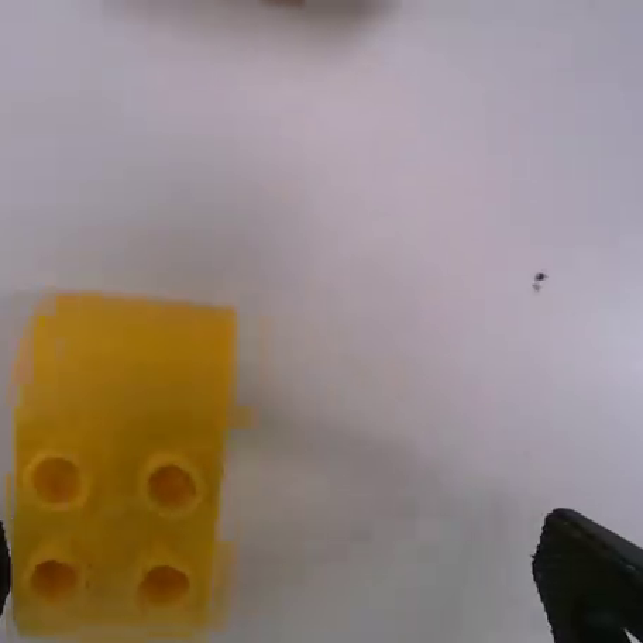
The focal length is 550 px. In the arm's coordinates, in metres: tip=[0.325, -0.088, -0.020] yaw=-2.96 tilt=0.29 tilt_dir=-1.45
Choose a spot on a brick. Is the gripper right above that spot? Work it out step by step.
Brick: at (121, 467)
Going straight down, the gripper lands at: (272, 507)
Offset right in the picture ≈ -0.022 m
Offset up in the picture ≈ 0.018 m
Picture right, in the arm's axes = (cos(yaw), sin(yaw)) = (cos(-2.96), sin(-2.96)) = (-0.984, -0.181)
Picture up, in the arm's axes = (-sin(yaw), cos(yaw)) = (0.181, -0.984)
Move = offset right × picture right + offset up × picture up = -0.022 × (-0.984, -0.181) + 0.018 × (0.181, -0.984) = (0.025, -0.014) m
New position = tip + move = (0.325, -0.088) + (0.025, -0.014) = (0.350, -0.102) m
Distance to move = √(0.025² + (-0.014)²) = 0.029 m
Lined up (within 0.02 m)? 0.029 ≥ 0.02, so no
